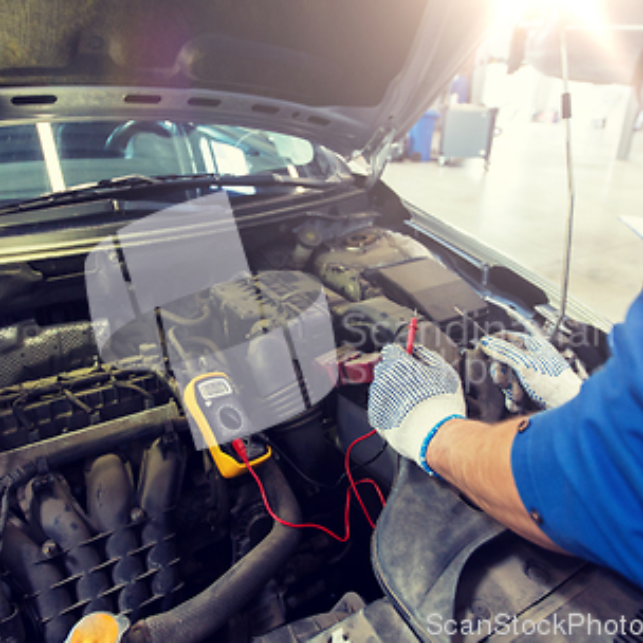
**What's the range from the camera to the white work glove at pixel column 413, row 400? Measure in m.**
The z-distance from the camera to the white work glove at pixel column 413, row 400 is 0.781 m.

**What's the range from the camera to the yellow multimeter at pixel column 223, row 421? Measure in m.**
The z-distance from the camera to the yellow multimeter at pixel column 223, row 421 is 0.864 m.

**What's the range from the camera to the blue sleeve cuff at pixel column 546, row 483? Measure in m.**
The z-distance from the camera to the blue sleeve cuff at pixel column 546, row 483 is 0.543 m.

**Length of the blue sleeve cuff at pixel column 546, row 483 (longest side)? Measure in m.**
At its longest, the blue sleeve cuff at pixel column 546, row 483 measures roughly 0.123 m.

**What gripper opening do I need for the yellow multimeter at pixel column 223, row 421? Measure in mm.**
A grasp on the yellow multimeter at pixel column 223, row 421 requires a jaw opening of about 72 mm.

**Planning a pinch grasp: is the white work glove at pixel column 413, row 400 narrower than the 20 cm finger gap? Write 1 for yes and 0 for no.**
1

